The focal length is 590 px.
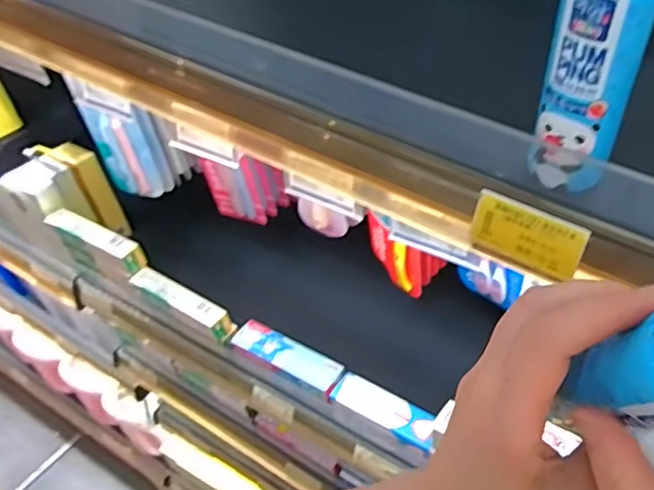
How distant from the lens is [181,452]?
1292 mm

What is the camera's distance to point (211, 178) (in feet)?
2.86

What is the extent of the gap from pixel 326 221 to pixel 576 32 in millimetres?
541

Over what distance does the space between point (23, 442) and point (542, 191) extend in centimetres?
198.5

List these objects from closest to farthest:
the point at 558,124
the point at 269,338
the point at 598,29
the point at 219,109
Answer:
the point at 598,29 → the point at 558,124 → the point at 219,109 → the point at 269,338

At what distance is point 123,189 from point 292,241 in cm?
25.0

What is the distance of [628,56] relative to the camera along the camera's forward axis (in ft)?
0.84

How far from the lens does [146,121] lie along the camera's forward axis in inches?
33.03

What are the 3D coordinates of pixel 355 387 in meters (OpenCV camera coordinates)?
(0.037, 0.175, 0.712)

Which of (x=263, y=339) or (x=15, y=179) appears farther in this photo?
(x=15, y=179)

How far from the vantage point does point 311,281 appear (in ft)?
3.23

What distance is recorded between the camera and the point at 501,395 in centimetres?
20.0

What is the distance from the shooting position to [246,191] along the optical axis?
842 millimetres

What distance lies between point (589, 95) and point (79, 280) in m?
0.87

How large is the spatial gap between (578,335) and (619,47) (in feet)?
0.47

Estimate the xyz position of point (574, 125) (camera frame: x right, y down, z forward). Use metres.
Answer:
(0.125, -0.061, 0.285)

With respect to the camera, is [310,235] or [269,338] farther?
[310,235]

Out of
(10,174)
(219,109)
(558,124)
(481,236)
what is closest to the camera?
(558,124)

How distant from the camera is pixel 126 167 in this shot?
0.90 meters

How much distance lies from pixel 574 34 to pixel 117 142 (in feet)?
2.35

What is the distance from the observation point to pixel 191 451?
127.3cm

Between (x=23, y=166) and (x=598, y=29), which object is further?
(x=23, y=166)

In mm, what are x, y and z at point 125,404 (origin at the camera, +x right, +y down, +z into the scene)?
(-417, 344, 1327)
